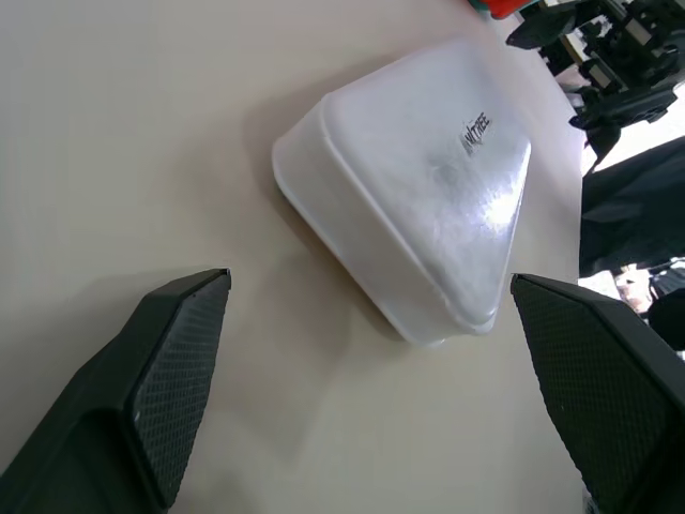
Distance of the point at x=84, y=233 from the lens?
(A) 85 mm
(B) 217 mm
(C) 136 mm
A
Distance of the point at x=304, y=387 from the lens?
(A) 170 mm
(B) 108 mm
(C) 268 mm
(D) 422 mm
B
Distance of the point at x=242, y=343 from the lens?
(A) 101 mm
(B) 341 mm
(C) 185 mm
A
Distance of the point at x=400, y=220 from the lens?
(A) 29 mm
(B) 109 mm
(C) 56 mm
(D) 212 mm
B
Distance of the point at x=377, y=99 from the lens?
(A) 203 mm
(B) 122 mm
B
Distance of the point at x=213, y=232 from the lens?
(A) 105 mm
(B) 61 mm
A
